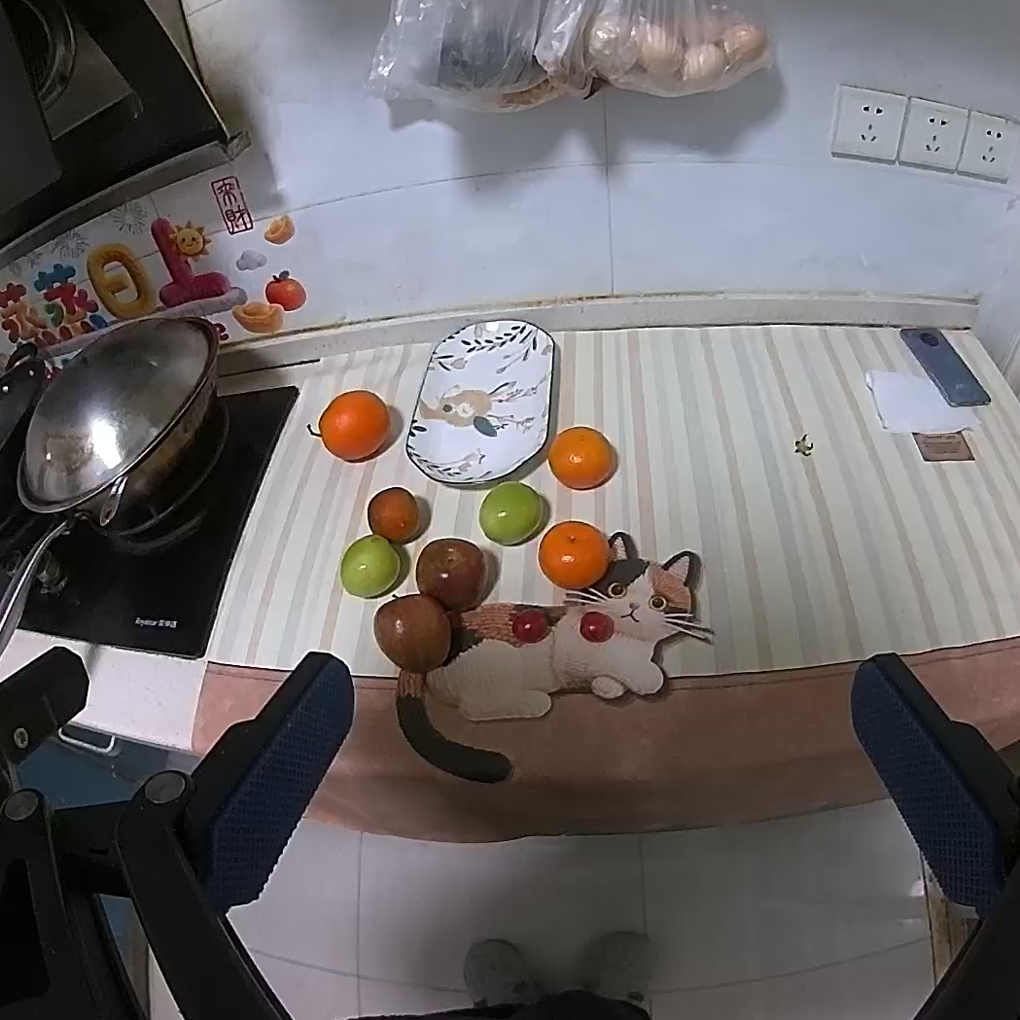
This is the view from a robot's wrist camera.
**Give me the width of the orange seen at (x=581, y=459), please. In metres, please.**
0.066 metres

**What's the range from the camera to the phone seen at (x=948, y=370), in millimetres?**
710 millimetres

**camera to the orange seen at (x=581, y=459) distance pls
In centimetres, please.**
60.8 centimetres

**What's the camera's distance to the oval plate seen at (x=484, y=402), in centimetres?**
70.0 centimetres

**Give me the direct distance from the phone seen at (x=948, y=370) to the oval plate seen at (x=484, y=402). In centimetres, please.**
61.4 centimetres

